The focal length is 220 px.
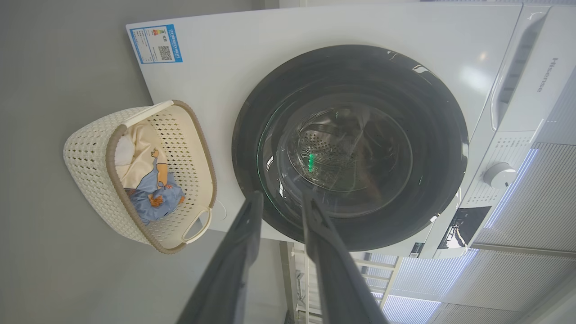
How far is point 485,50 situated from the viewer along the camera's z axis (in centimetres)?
32.3

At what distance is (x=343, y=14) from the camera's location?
0.348 m

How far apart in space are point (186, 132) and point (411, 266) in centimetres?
181.9

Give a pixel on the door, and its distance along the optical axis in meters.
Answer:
(350, 148), 0.529 meters

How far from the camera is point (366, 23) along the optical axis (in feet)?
1.137

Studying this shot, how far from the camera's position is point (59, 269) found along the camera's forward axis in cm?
35.7

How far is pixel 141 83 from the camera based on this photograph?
1.667 feet

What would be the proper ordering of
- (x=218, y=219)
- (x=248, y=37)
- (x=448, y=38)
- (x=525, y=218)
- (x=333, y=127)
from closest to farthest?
1. (x=448, y=38)
2. (x=248, y=37)
3. (x=333, y=127)
4. (x=218, y=219)
5. (x=525, y=218)

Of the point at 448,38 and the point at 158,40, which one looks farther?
the point at 158,40

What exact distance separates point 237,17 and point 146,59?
0.736 feet

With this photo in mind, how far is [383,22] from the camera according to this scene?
1.116 feet

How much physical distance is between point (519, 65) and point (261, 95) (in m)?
0.413

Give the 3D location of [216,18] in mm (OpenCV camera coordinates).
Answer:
(-124, -243, 393)

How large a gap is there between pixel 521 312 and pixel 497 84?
2.387 m

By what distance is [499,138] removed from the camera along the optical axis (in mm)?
385

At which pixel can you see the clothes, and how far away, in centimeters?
(149,175), 44.8 centimeters

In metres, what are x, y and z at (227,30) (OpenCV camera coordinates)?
(-0.107, -0.225, 0.401)

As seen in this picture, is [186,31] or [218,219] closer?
[186,31]

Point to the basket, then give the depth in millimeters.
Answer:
(89, 158), 338 millimeters

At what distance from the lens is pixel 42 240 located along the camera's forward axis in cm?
33.4
